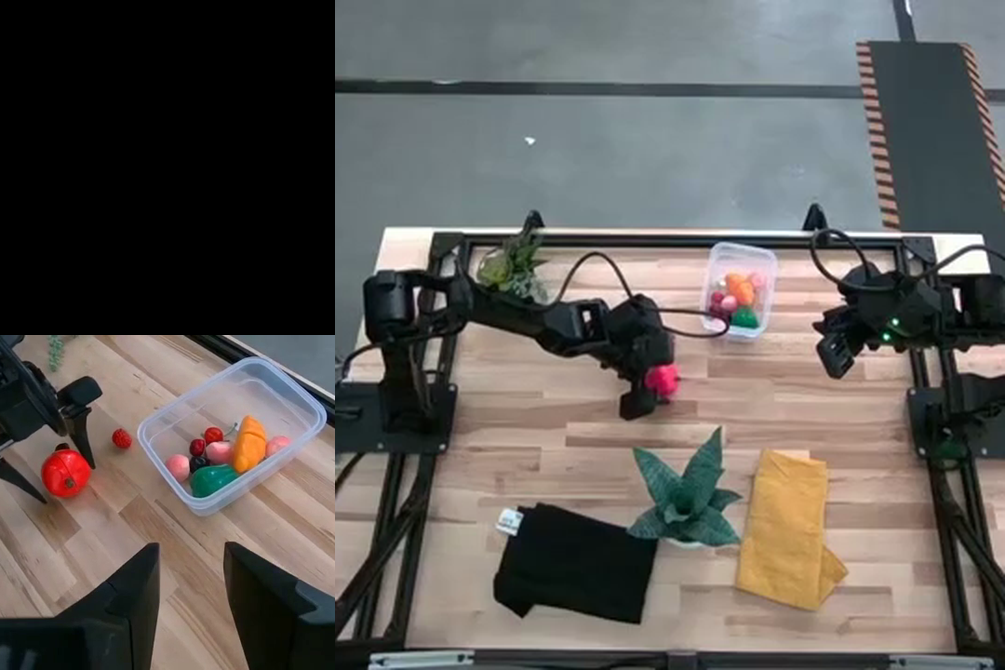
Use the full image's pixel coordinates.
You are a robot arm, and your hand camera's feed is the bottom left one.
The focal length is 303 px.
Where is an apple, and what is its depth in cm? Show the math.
Pixel: (66, 474)
Edges: (47, 491), (82, 456)
Size in pixels = √((82 - 47)² + (491 - 456)²) = 49 px
Actual size ≈ 6.1 cm
Distance from the camera = focal length × actual size / size in pixels = 303 × 6.1 / 49 = 37.7 cm
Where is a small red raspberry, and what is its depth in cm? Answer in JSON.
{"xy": [122, 438], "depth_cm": 40.7}
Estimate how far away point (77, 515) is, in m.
0.391
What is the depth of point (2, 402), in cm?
29.9
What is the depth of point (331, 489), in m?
0.360
